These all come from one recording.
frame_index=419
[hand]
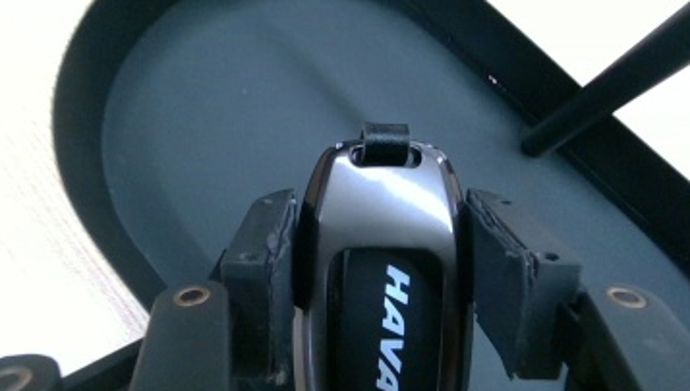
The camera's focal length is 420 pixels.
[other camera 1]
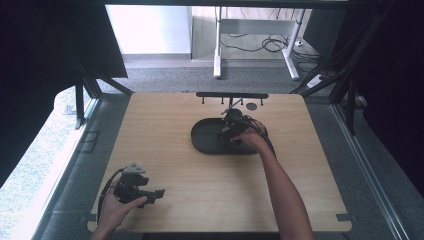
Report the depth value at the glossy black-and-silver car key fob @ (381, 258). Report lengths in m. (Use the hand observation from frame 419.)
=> 0.09 metres
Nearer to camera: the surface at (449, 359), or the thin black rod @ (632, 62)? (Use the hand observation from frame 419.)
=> the surface at (449, 359)
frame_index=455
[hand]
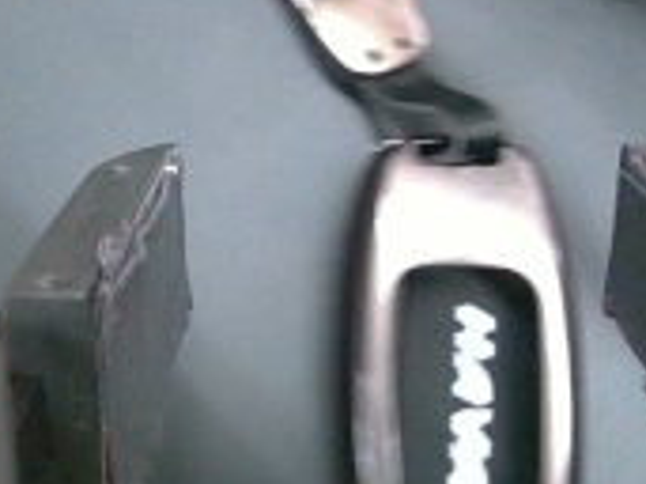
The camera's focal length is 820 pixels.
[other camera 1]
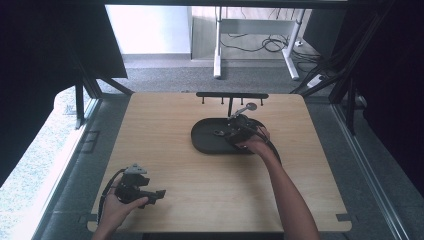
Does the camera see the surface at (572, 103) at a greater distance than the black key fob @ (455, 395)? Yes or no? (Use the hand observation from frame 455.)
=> yes
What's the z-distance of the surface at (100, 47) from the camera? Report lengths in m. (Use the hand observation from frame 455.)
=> 0.16 metres
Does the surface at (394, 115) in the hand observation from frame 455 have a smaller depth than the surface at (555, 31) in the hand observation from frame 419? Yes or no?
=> yes
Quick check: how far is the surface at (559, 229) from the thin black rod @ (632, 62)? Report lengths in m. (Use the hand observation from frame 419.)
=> 0.07 metres
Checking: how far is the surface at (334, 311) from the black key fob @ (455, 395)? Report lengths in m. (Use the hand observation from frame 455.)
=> 0.04 metres
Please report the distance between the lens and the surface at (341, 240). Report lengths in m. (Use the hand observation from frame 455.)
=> 0.16 metres
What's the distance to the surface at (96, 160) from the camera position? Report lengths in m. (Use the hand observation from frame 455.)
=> 0.16 metres
